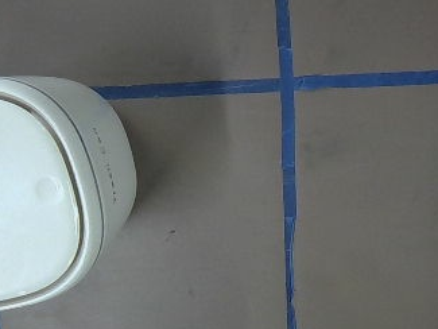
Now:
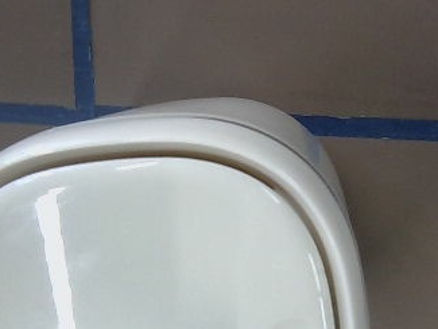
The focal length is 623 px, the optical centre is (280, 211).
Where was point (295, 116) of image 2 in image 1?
[94, 88]
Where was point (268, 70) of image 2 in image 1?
[74, 59]
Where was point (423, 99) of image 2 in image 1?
[175, 69]
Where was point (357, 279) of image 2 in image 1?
[82, 156]
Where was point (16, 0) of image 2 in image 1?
out of view
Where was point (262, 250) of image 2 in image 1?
[23, 141]
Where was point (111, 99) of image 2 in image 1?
out of view
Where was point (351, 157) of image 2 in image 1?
[135, 111]
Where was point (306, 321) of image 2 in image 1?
[54, 179]
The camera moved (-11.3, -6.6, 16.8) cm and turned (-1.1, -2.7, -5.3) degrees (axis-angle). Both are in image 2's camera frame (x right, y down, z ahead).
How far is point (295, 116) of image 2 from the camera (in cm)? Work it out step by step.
Same point in image 1: (94, 88)
Lens distortion: small
Without the rotation = (94, 88) rotated by (1.1, 2.7, 5.3) degrees = (137, 62)
Parallax in x = 137 - 295 = -158 px
Pixels from centre = 137 - 280 = -143 px
Depth = (focal length * move right - pixels from centre * move ahead) / parallax = (623 * (-11.3) - (-143) * 16.8) / (-158) = (-7039.9 - (-2402.4)) / (-158) = -4637.5 / (-158) = 29.4 cm
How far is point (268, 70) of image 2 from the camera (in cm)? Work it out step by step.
Same point in image 1: (74, 59)
Lens distortion: small
Without the rotation = (74, 59) rotated by (1.1, 2.7, 5.3) degrees = (120, 32)
Parallax in x = 120 - 268 = -148 px
Pixels from centre = 120 - 280 = -160 px
Depth = (focal length * move right - pixels from centre * move ahead) / parallax = (623 * (-11.3) - (-160) * 16.8) / (-148) = (-7039.9 - (-2688)) / (-148) = -4351.9 / (-148) = 29.4 cm
